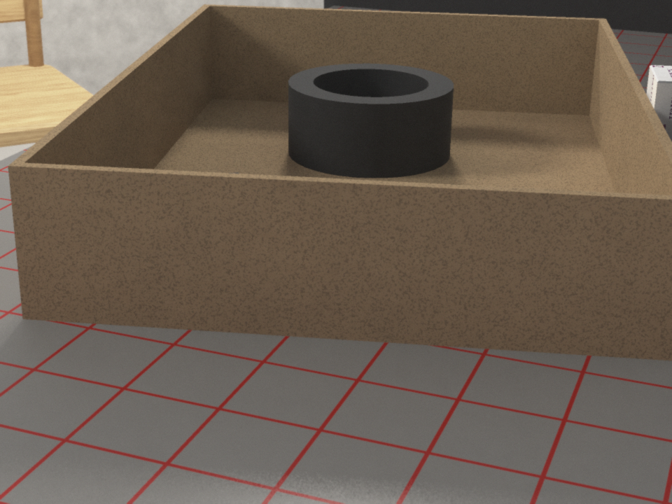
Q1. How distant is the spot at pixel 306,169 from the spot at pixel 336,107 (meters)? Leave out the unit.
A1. 0.049

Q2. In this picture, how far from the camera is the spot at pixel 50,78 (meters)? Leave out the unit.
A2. 2.119

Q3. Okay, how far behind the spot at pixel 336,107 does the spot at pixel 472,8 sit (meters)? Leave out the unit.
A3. 0.523

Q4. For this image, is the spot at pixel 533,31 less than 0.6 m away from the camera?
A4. no

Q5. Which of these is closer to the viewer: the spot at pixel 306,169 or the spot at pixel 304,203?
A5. spot at pixel 304,203

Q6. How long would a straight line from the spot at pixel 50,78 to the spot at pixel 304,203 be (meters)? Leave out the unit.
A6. 1.719

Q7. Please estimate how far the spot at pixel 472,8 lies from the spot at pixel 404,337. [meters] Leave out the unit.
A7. 0.786

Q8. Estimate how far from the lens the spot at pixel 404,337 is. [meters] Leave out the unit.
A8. 0.523

